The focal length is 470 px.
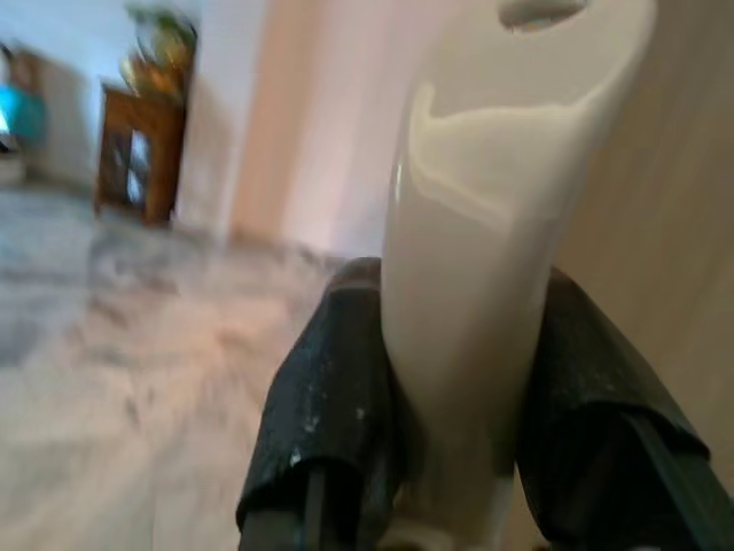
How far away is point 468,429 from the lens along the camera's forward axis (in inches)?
2.47

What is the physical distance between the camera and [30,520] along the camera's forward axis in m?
0.88

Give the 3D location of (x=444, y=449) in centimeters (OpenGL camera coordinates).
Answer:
(1.1, -2.5, -6.4)

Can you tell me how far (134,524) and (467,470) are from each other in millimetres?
1089

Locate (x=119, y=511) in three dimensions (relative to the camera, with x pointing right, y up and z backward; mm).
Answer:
(-502, -491, -935)

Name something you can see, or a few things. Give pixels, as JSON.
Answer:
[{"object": "dustpan handle", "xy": [505, 195]}]

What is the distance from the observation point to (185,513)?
0.97 metres

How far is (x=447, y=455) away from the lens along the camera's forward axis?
0.07 metres

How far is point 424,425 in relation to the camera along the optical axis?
0.207 ft

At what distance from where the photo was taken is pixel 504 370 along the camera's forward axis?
2.32 inches

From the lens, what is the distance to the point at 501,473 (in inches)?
2.67

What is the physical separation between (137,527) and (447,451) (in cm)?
108.7

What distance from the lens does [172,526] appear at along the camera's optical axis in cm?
93.7
